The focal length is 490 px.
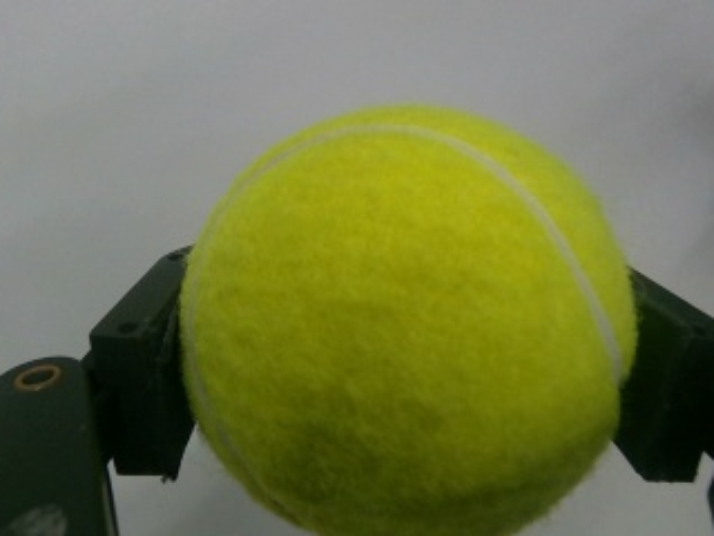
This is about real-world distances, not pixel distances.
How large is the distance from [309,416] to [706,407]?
61 millimetres

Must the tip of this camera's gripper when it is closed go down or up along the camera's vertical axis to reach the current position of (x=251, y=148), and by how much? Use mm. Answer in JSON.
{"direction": "up", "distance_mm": 54}

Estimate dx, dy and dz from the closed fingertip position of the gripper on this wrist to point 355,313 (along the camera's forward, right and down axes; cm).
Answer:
(-5.1, -0.4, 0.4)

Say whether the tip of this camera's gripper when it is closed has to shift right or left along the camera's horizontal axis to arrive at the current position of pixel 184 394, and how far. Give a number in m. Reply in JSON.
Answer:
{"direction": "left", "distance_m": 0.033}

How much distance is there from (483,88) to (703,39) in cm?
17.3

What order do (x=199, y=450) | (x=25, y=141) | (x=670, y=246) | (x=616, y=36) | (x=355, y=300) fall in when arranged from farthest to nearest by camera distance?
1. (x=616, y=36)
2. (x=670, y=246)
3. (x=25, y=141)
4. (x=199, y=450)
5. (x=355, y=300)

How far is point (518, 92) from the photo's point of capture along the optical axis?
260 millimetres

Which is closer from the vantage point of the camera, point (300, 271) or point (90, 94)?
point (300, 271)

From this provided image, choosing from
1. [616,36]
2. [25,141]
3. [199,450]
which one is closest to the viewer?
[199,450]

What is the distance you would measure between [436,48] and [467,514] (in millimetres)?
246

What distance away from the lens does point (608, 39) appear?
29.5cm

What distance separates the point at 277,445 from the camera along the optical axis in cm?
6.4

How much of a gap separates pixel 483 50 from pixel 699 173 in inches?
5.37

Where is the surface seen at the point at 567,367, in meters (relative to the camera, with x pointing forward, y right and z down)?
(0.063, 0.027, 0.013)

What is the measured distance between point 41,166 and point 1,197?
0.73 inches

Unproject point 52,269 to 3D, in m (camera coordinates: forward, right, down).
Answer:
(0.170, -0.111, 0.000)

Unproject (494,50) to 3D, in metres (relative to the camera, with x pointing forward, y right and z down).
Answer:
(0.268, 0.075, -0.119)

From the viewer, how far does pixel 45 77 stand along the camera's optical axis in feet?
0.644

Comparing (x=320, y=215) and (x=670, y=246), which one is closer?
(x=320, y=215)

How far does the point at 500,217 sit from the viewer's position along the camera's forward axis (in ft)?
0.207

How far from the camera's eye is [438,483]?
0.061m

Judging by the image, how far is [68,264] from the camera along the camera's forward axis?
6.78 inches

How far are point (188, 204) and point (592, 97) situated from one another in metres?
0.225

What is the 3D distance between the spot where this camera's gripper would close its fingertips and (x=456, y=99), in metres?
0.168

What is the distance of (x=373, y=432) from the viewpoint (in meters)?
0.061

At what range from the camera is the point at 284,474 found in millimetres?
65

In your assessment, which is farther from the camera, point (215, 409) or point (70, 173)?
point (70, 173)
